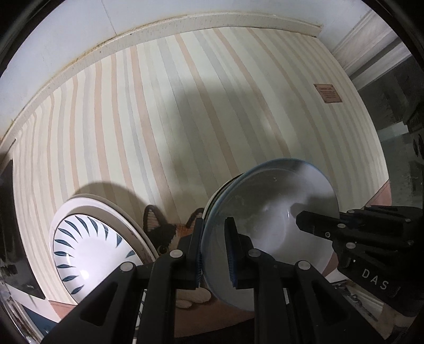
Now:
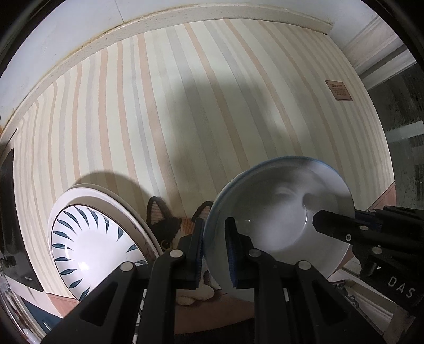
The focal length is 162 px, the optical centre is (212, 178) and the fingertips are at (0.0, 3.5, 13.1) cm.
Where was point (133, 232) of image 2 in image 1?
[131, 238]
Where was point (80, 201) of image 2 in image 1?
[80, 210]
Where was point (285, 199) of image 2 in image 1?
[274, 202]
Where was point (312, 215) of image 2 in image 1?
[295, 216]
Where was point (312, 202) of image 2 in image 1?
[299, 204]
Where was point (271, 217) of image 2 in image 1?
[262, 220]
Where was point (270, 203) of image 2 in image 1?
[261, 206]
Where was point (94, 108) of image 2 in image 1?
[91, 119]
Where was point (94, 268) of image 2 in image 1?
[95, 275]
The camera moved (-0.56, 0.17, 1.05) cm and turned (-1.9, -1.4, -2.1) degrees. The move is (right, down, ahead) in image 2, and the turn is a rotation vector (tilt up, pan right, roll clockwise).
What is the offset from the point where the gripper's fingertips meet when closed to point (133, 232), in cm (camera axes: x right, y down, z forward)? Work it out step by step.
Match in image 1: (131, 238)
Lens distortion: too large to triangulate
Depth by eye ≈ 14.9 cm
Right of the camera ≈ -8.3 cm
Down from the camera ≈ 5.6 cm
Offset = (right, down, depth) - fingertips = (-8.3, 5.6, 14.9) - (0.0, 3.5, 13.1) = (-8.3, 2.1, 1.8) cm
Between the fingers? no
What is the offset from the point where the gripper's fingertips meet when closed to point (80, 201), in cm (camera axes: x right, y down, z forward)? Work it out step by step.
Match in image 1: (80, 210)
Lens distortion: too large to triangulate
Depth by eye ≈ 14.4 cm
Right of the camera ≈ -15.6 cm
Down from the camera ≈ 2.7 cm
Offset = (right, down, depth) - fingertips = (-15.6, 2.7, 14.4) - (0.0, 3.5, 13.1) = (-15.6, -0.8, 1.3) cm
Between the fingers? no
